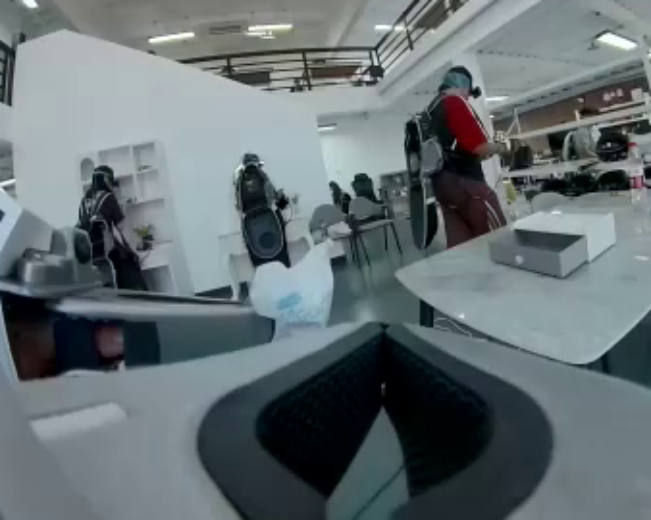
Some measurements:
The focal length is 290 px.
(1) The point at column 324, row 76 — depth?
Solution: About 497.7 cm
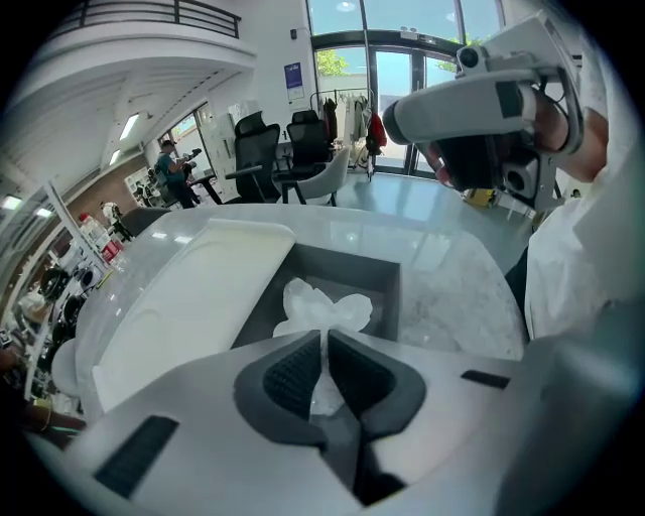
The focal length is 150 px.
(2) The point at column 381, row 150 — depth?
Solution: About 209.3 cm
